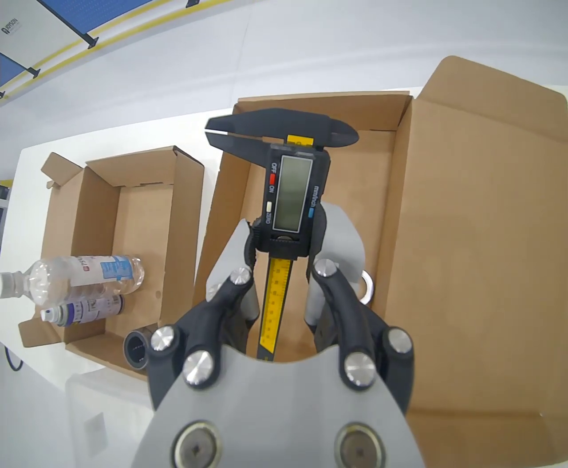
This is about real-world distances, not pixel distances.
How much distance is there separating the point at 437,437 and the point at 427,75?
1.449 meters

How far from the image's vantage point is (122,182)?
1.263 feet

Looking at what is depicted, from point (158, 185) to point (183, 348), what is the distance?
387mm

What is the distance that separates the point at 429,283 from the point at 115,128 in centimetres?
62.7

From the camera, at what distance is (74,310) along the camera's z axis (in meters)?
0.296

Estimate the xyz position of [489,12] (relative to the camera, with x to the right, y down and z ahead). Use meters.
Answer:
(1.131, -1.176, 0.988)

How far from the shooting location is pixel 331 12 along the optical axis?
128.0cm

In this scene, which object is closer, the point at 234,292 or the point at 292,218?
the point at 234,292

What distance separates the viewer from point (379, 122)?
0.263 metres

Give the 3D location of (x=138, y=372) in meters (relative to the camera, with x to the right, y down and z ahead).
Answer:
(-0.192, 0.195, 0.265)

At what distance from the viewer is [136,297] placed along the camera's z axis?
1.198 feet

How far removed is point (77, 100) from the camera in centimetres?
205.8

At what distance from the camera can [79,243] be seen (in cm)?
35.4

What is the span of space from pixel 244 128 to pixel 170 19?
267.5 centimetres

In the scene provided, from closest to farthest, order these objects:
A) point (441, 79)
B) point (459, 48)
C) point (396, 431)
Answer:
point (396, 431) < point (441, 79) < point (459, 48)

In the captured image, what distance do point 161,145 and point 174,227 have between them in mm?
203

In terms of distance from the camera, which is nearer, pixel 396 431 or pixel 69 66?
pixel 396 431

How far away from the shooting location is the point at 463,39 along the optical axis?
3.337ft

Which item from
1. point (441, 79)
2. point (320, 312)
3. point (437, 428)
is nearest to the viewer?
point (320, 312)

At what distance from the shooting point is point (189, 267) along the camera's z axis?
0.326 m

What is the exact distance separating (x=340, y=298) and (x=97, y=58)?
11.264 ft

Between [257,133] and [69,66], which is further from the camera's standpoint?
[69,66]

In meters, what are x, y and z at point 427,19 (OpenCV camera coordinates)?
(0.810, -1.163, 1.086)
